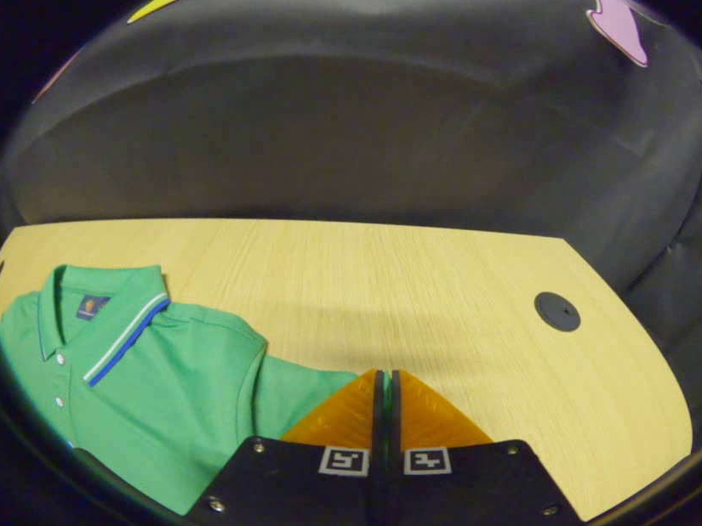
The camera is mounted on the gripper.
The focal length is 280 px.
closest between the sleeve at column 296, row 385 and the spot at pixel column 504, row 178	sleeve at column 296, row 385
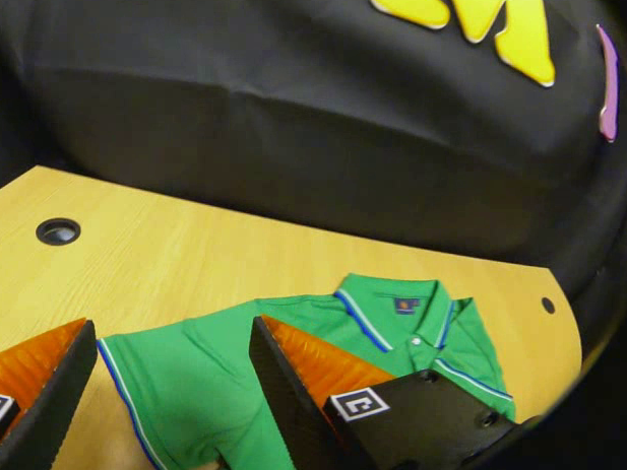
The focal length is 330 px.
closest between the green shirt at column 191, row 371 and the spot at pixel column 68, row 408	spot at pixel column 68, row 408
